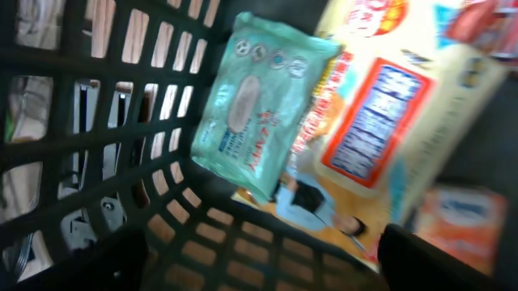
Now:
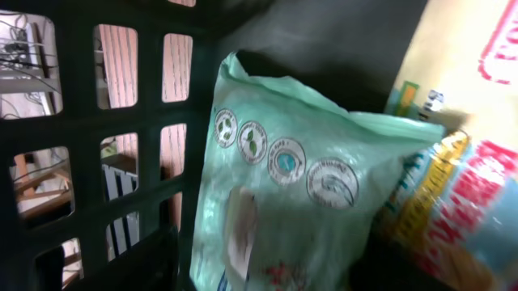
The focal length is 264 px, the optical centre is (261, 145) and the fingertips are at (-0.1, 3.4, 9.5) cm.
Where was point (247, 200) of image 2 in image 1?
[253, 80]
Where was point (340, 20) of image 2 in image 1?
[292, 2]
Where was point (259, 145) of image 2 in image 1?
[263, 54]
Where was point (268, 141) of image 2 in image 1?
[269, 51]
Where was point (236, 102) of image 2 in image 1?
[250, 34]
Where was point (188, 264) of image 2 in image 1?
[187, 137]
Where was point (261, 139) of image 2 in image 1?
[265, 50]
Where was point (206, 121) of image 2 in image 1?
[220, 46]
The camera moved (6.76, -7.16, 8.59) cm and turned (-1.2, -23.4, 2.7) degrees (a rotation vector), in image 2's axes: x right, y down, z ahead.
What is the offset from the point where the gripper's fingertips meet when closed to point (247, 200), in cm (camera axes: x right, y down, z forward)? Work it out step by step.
Match in image 1: (253, 80)
Lens distortion: small
Without the rotation = (253, 80) rotated by (1.2, 23.4, -2.7) degrees = (363, 67)
Shift in y = 67 − 200 = -133 px
Pixels from centre = 67 − 145 = -78 px
Depth = (focal length × move down − pixels from centre × move ahead) ÷ shift = (264 × (-7.16) − (-78) × 8.59) ÷ (-133) = (-1890.24 − (-670.02)) ÷ (-133) = -1220.22 ÷ (-133) = 9.2 cm
Right of the camera = (x − centre x) × depth ÷ focal length = (247 − 261) × 9.2 ÷ 264 = -0.5 cm
Down from the camera = (y − centre y) × depth ÷ focal length = (200 − 145) × 9.2 ÷ 264 = 1.9 cm
From the fingertips = (right, down, depth) − fingertips = (-0.5, 1.9, 9.2) − (-0.1, 3.4, 9.5) = (-0.4, -1.5, -0.3) cm
Would closing now pinch that exact spot? maybe
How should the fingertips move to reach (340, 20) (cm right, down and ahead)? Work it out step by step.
Match in image 1: (292, 2)
Lens distortion: small
Without the rotation = (292, 2) rotated by (1.2, 23.4, -2.7) degrees = (407, -31)
Shift in x = 407 − 340 = 67 px
Pixels from centre = 407 − 261 = 146 px
Depth = (focal length × move right − pixels from centre × move ahead) ÷ shift = (264 × 6.76 − 146 × 8.59) ÷ 67 = (1784.64 − 1254.14) ÷ 67 = 530.5 ÷ 67 = 7.9 cm
Right of the camera = (x − centre x) × depth ÷ focal length = (340 − 261) × 7.9 ÷ 264 = 2.4 cm
Down from the camera = (y − centre y) × depth ÷ focal length = (20 − 145) × 7.9 ÷ 264 = -3.7 cm
From the fingertips = (right, down, depth) − fingertips = (2.4, -3.7, 7.9) − (-0.1, 3.4, 9.5) = (2.5, -7.1, -1.6) cm
Would closing now pinch that exact spot? no
